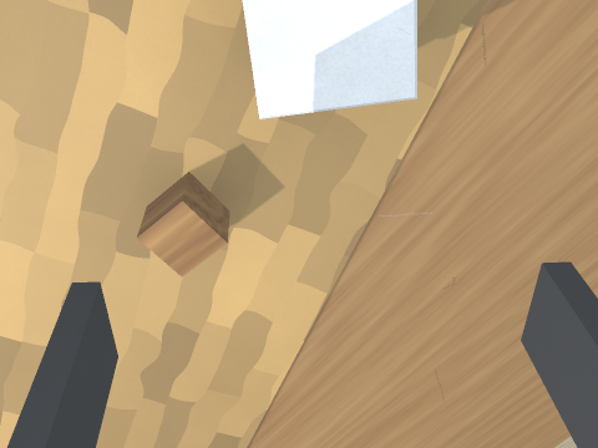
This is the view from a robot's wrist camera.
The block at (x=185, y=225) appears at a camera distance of 18.7 cm.
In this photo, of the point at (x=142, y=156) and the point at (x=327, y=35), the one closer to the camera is the point at (x=327, y=35).
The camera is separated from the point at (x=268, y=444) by 27.9 cm.
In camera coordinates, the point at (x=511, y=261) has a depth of 23.1 cm.
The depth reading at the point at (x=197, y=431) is 26.7 cm.
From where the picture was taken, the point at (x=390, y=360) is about 25.5 cm away.
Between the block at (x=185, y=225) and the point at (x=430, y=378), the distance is 13.6 cm.
